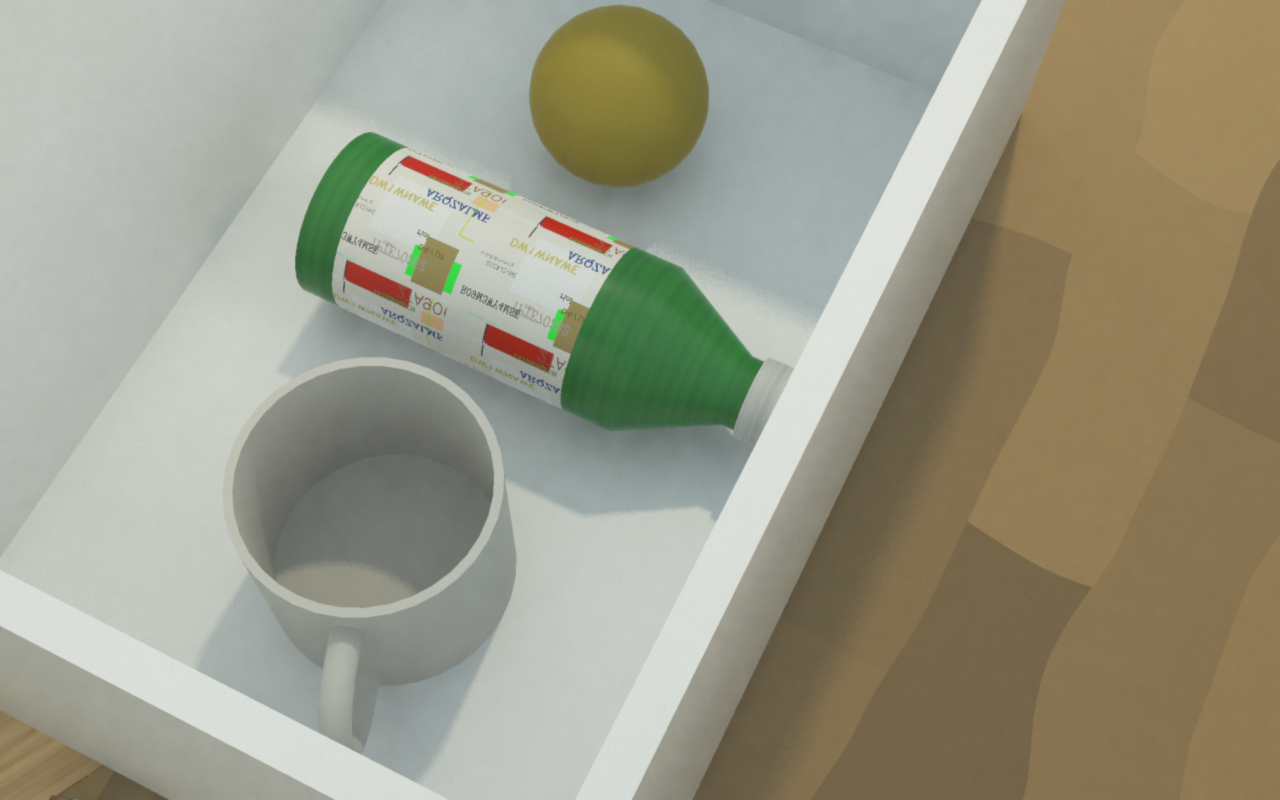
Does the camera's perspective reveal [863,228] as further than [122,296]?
Yes

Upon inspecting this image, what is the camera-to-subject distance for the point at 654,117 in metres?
0.61

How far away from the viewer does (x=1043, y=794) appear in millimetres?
565

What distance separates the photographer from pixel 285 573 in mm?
585

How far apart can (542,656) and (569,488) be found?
6.2 centimetres

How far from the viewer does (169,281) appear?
620 millimetres

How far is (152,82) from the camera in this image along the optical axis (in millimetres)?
551

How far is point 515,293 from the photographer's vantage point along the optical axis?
0.57 m

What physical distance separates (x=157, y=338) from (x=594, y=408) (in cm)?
17.1

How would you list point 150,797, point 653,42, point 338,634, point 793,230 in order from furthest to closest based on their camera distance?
point 793,230, point 653,42, point 150,797, point 338,634

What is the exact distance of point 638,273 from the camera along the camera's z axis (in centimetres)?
57.2

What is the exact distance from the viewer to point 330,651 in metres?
0.51

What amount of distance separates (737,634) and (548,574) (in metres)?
0.17

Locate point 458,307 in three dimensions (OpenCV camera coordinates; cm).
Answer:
(-6.1, -3.1, 57.5)

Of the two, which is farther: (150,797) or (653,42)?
(653,42)

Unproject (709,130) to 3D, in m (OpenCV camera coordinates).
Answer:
(0.027, -0.105, 0.668)

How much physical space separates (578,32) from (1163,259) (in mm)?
238
